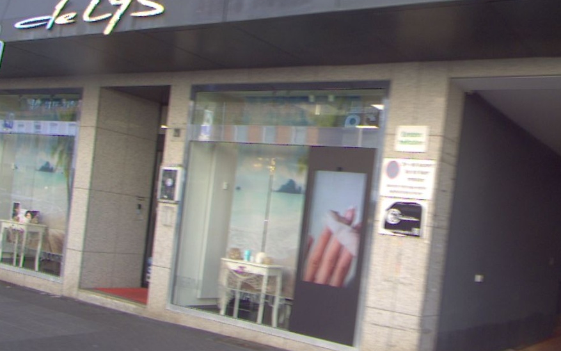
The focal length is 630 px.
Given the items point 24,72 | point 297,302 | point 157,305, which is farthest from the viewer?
point 24,72

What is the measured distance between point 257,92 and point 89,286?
376cm

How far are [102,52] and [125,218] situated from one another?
9.18ft

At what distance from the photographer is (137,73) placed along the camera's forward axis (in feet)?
29.8

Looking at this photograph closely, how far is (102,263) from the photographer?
382 inches

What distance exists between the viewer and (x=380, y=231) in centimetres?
643

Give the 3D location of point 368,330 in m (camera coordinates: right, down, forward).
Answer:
(0.90, 1.54, 6.34)

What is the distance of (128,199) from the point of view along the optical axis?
10.0 metres

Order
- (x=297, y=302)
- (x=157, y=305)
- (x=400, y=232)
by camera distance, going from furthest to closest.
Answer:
(x=157, y=305), (x=297, y=302), (x=400, y=232)

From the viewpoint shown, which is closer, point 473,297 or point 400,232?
point 400,232

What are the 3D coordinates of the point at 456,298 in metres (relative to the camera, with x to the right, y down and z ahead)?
(1.93, 1.28, 6.69)

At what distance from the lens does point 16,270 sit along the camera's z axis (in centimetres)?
1040

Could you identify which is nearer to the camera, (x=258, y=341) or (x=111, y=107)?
(x=258, y=341)

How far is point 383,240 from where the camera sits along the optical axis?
640 cm

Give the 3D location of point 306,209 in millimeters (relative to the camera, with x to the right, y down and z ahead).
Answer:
(290, 359, 7054)

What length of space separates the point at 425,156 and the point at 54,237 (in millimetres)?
6970

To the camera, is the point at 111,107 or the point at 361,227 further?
the point at 111,107

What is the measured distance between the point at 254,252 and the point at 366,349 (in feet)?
7.73

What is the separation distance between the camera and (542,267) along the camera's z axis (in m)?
9.45

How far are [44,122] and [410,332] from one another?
25.6ft

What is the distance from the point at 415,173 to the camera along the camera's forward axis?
622 cm

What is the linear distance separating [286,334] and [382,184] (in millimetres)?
1969

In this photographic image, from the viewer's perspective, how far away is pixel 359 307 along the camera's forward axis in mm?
6438
